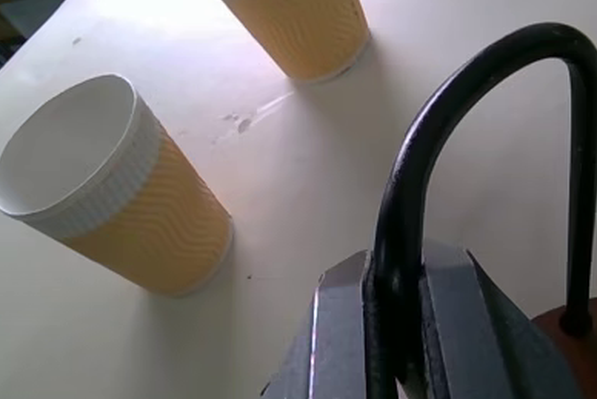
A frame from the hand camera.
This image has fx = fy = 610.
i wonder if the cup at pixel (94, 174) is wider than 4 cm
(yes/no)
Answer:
yes
